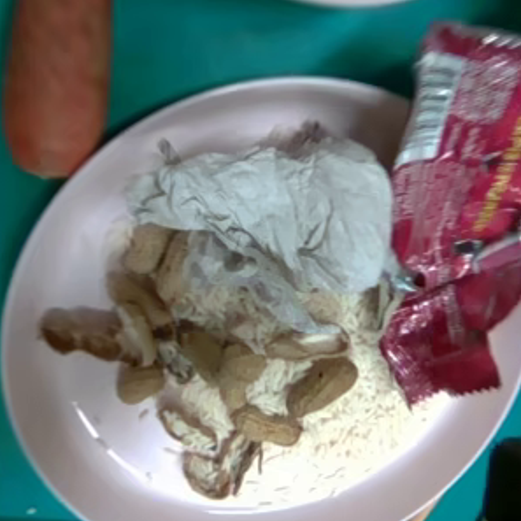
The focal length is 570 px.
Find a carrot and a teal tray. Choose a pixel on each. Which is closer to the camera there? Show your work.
Carrot: pixel (55, 88), depth ≈ 15.3 cm
Teal tray: pixel (207, 34), depth ≈ 17.8 cm
Comparison: 15.3 < 17.8
Closer to the camera: carrot
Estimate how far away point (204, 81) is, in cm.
18.2
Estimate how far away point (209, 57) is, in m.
0.180
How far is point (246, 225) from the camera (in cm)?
15.4
